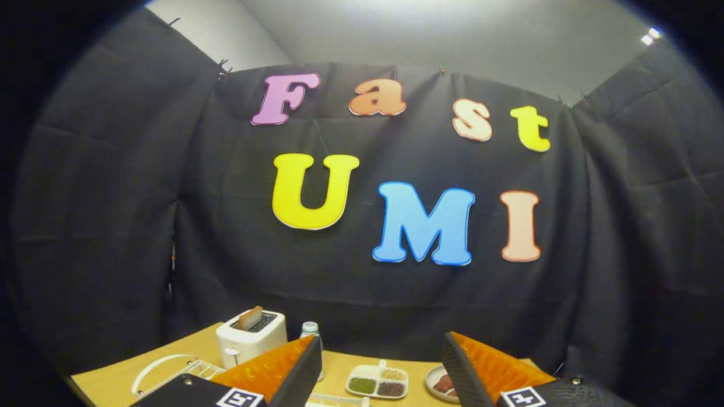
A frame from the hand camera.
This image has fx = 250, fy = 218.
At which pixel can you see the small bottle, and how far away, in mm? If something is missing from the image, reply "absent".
[311, 330], 475 millimetres
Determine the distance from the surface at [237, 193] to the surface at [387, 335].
About 793 millimetres
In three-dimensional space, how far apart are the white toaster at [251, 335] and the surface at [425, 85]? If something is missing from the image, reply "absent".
About 1191 millimetres
